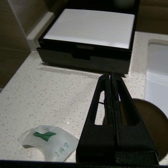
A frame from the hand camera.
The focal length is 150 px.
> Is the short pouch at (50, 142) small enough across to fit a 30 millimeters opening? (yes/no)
No
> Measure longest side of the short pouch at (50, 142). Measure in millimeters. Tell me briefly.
81 millimeters.
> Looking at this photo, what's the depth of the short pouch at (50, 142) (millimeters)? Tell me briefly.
The short pouch at (50, 142) sits about 246 millimeters away.
